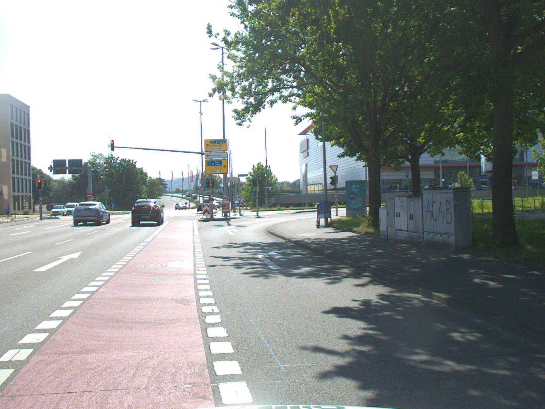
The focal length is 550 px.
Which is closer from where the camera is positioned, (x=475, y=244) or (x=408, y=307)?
(x=408, y=307)

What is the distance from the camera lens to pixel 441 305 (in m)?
8.07

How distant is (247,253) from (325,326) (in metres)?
10.1

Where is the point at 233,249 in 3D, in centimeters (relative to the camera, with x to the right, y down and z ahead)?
(-129, 141, 1805)

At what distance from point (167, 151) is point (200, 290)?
38.2 metres

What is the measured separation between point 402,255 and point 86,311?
871 centimetres

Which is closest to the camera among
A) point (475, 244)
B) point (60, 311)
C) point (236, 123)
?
point (60, 311)

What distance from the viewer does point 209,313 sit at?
755 cm

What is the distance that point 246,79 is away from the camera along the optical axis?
24.1m

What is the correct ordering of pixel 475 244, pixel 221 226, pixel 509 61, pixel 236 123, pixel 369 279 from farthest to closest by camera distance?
pixel 221 226 → pixel 236 123 → pixel 475 244 → pixel 509 61 → pixel 369 279

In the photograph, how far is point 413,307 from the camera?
792 cm

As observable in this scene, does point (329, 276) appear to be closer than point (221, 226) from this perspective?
Yes

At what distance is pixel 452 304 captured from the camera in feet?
26.8

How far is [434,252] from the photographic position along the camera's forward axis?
14.4 meters

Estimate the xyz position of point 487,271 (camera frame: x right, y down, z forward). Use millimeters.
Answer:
(4183, 1234, 10721)

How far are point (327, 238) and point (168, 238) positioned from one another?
22.5 feet

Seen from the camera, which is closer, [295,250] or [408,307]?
[408,307]

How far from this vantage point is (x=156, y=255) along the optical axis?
16103 millimetres

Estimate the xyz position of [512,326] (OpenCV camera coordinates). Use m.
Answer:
(2.90, 1.41, 6.67)

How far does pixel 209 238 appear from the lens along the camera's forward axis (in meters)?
23.5

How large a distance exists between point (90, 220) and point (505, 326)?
32004 mm

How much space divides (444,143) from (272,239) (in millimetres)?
17206

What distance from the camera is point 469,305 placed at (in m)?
7.70
